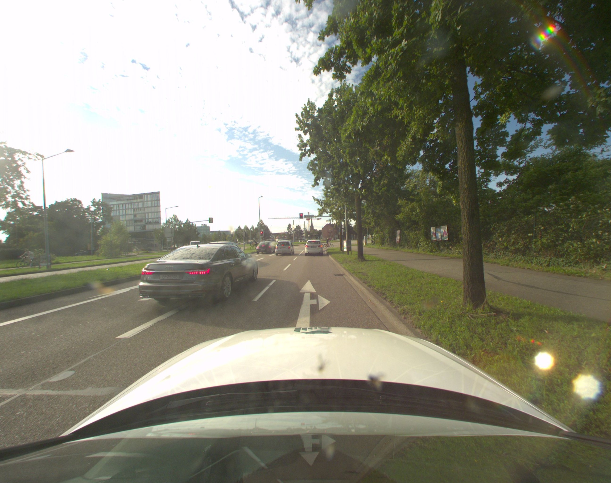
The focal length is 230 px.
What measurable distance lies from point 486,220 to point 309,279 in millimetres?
8874

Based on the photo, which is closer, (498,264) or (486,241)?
(498,264)

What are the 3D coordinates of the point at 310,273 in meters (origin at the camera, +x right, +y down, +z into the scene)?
(0.04, 1.54, 10.55)

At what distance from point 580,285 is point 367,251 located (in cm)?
1705

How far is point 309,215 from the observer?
39560 mm

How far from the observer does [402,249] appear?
19.5 metres

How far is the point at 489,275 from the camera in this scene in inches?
297

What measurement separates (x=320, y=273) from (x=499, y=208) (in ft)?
29.6

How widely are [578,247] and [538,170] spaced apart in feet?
13.3

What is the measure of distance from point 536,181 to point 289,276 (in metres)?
11.7

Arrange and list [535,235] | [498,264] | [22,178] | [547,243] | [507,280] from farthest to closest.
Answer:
[22,178] → [498,264] → [535,235] → [547,243] → [507,280]

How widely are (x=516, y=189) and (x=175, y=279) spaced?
14203mm

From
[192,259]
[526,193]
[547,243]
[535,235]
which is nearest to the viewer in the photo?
[192,259]

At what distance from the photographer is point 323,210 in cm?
2596

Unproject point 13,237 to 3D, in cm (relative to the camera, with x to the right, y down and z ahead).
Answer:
(-8062, -78, 6212)

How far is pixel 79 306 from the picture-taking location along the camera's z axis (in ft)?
18.9

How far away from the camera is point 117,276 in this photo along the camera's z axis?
947 cm

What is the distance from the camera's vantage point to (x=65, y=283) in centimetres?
815

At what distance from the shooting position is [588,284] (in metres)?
5.58

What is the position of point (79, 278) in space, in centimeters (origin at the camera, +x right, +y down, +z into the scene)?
(-943, 153, 934)

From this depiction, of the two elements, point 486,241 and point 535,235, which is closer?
point 535,235

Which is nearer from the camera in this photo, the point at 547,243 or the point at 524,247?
the point at 547,243

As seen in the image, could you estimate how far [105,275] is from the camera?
10.2 m
